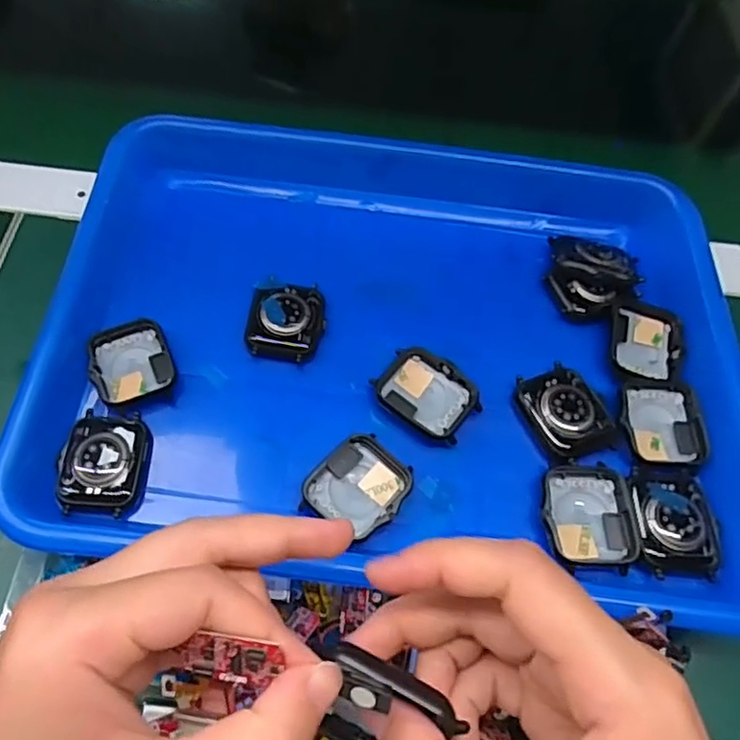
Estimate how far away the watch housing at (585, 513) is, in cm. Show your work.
Edge pixels: (590, 466), (590, 566)
True size: about 4.4 cm
Apparent size = 566 - 466 = 100 px
Focal length: about 620 px
Depth = focal length * true size / apparent size = 620 * 4.4 / 100 = 27.3 cm
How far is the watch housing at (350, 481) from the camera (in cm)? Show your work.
Edge pixels: (376, 440), (314, 513)
True size: about 4.2 cm
Apparent size = sqrt((376 - 314)^2 + (513 - 440)^2) = 96 px
Depth = focal length * true size / apparent size = 620 * 4.2 / 96 = 27.1 cm
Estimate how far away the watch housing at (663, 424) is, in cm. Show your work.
Edge pixels: (619, 421), (702, 421)
True size: about 3.9 cm
Apparent size = 702 - 619 = 83 px
Depth = focal length * true size / apparent size = 620 * 3.9 / 83 = 29.1 cm
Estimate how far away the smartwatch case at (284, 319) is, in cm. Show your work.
Edge pixels: (246, 324), (325, 324)
True size: about 3.9 cm
Apparent size = 325 - 246 = 79 px
Depth = focal length * true size / apparent size = 620 * 3.9 / 79 = 30.6 cm
